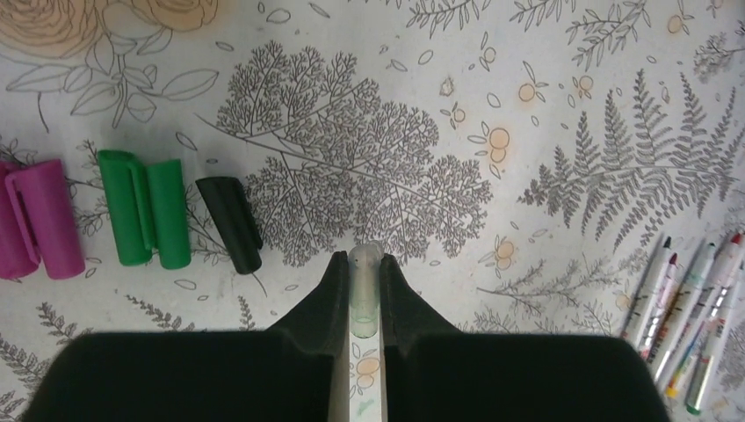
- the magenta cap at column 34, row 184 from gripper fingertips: 115 mm
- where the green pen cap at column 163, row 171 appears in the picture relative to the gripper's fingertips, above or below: above
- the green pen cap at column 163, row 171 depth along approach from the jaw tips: 16 mm
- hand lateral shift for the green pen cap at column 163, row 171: left by 73 mm
